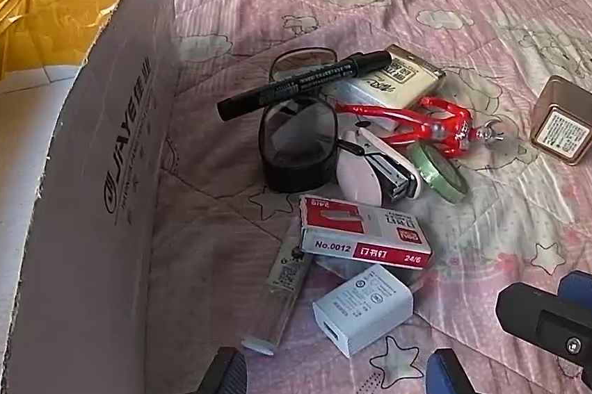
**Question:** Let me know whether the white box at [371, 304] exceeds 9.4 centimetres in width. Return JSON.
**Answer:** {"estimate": false}

